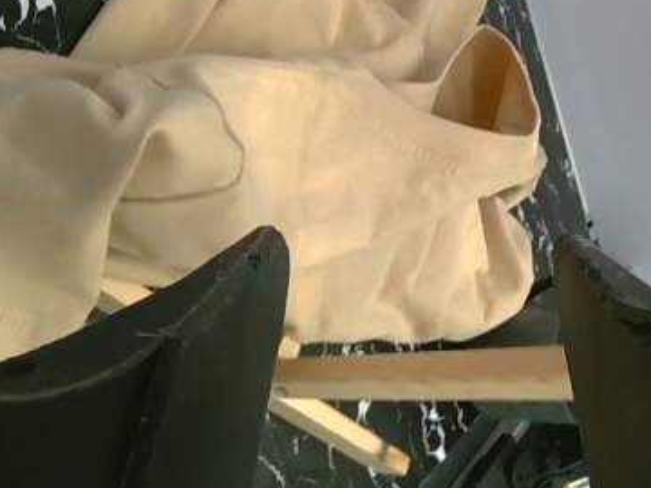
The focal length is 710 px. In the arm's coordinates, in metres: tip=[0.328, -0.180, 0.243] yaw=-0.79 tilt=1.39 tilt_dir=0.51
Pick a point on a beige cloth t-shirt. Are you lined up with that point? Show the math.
Beige cloth t-shirt: pixel (288, 67)
Spot straight below the gripper: (9, 314)
Error right in the image: about 0.099 m
Error up in the image: about 0.137 m
Image right, in the arm's axes = (cos(yaw), sin(yaw)) = (cos(-0.79), sin(-0.79)) = (0.704, -0.710)
Image up, in the arm's axes = (-sin(yaw), cos(yaw)) = (0.710, 0.704)
Move = error right * image right + error up * image up = 0.099 * (0.704, -0.710) + 0.137 * (0.710, 0.704) = (0.167, 0.026) m
Goal = tip + move = (0.328, -0.180) + (0.167, 0.026) = (0.495, -0.154) m
Distance to move = sqrt(0.167^2 + 0.026^2) = 0.169 m
Lined up (within 0.02 m)? 0.169 >= 0.02, so no
